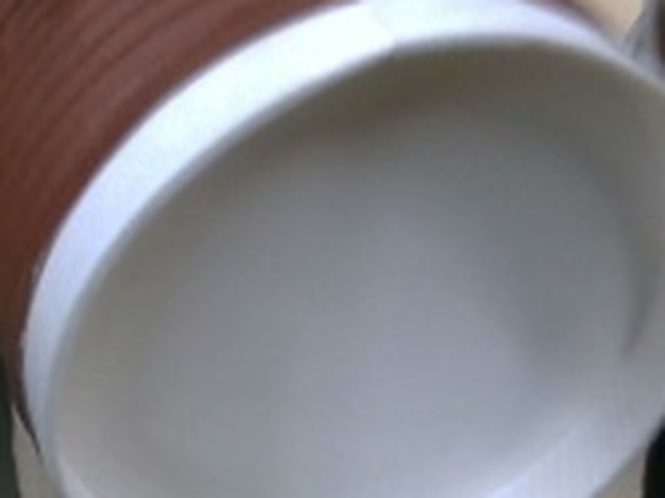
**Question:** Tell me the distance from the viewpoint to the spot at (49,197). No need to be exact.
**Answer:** It's about 2 inches away.

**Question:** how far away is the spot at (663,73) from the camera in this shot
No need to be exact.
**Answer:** That's 6 inches.

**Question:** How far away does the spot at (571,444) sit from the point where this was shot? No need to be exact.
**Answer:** 3 inches.

